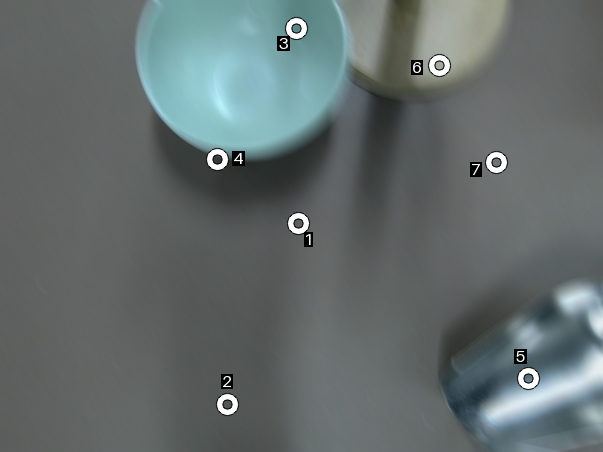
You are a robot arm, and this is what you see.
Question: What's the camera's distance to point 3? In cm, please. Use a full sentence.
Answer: The camera sees point 3 at a depth of 31.1 cm.

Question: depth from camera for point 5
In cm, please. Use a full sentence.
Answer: Seen from the camera, point 5 lies at a depth of 29.9 cm.

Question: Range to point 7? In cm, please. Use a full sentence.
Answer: In camera coordinates, point 7 has a depth of 32.5 cm.

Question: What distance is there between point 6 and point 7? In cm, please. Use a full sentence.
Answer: A string stretched from point 6 to point 7 would measure 8.4 cm.

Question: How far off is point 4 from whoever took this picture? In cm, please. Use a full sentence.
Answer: Point 4 appears at a camera distance of 32.8 cm.

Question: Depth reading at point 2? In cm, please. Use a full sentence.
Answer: Along the camera's viewing axis, point 2 is 31.8 cm out.

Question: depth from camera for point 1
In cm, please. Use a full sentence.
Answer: Relative to the camera, point 1 sits at a depth of 32.4 cm.

